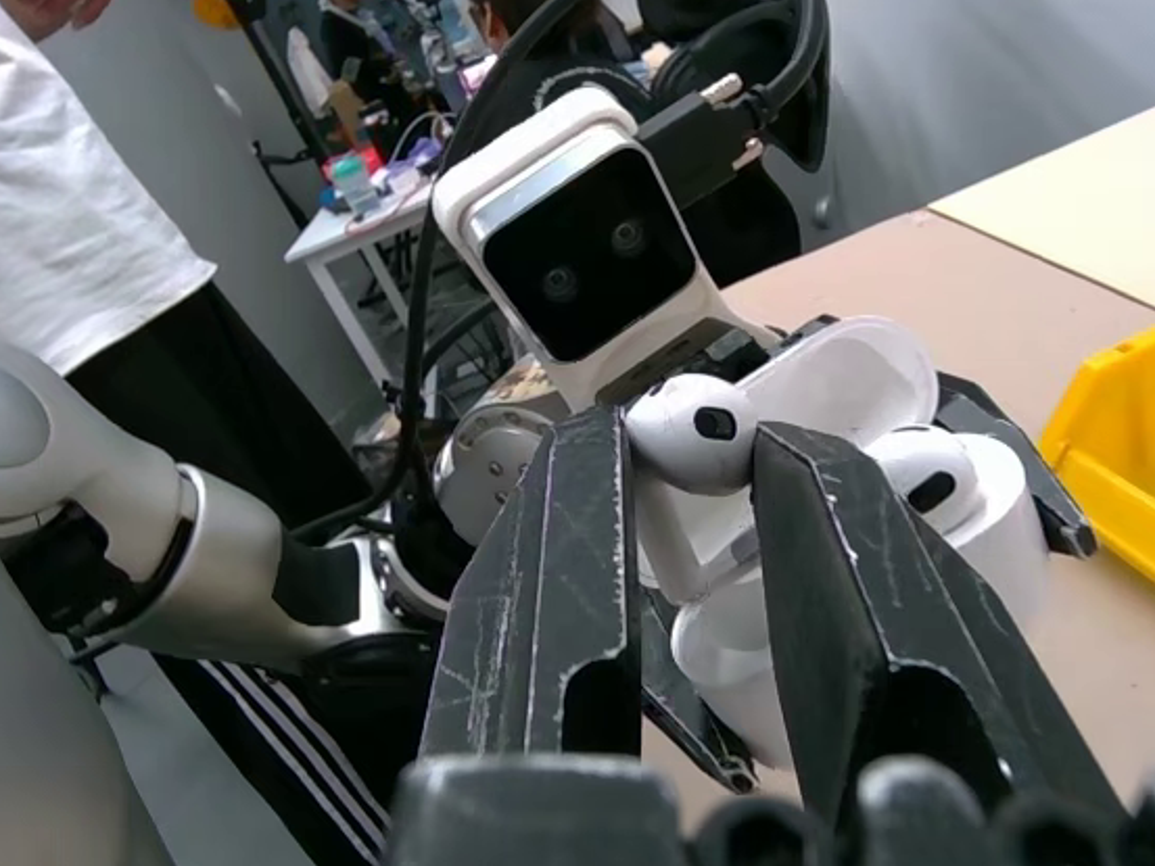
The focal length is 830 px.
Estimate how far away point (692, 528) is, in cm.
11.1
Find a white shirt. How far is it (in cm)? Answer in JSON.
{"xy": [82, 259], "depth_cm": 81.7}
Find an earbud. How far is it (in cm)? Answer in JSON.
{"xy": [926, 466], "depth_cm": 10.6}
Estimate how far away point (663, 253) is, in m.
0.176
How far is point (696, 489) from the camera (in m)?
0.107
